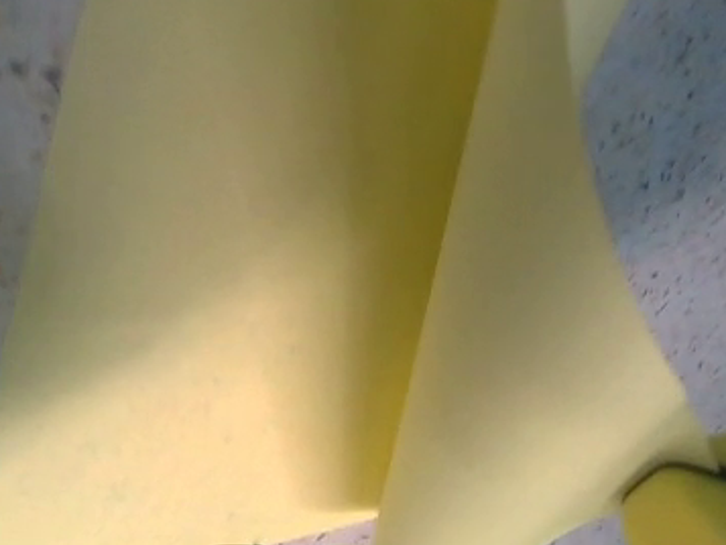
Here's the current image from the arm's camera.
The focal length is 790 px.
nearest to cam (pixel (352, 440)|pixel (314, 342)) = pixel (314, 342)
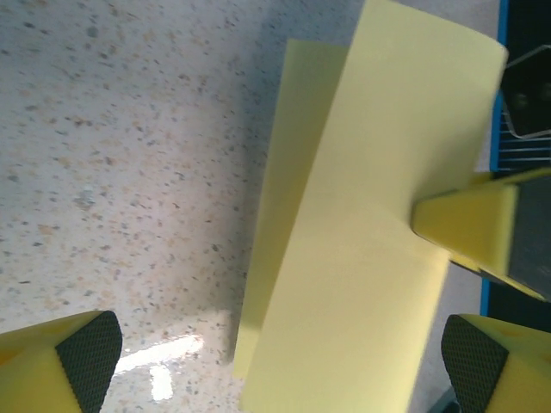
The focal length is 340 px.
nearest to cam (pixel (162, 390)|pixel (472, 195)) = pixel (472, 195)
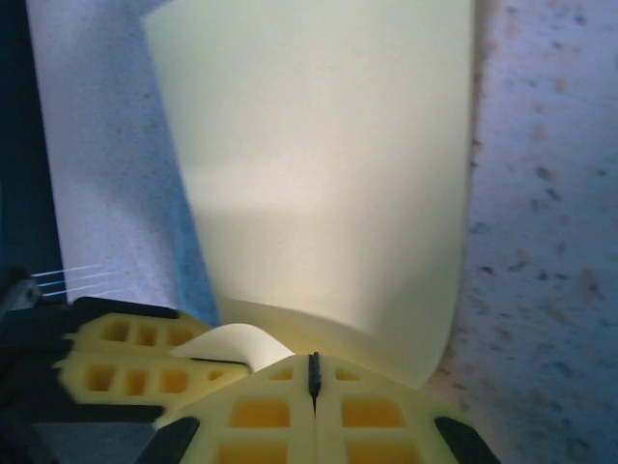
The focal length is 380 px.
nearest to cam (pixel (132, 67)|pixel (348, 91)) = pixel (348, 91)
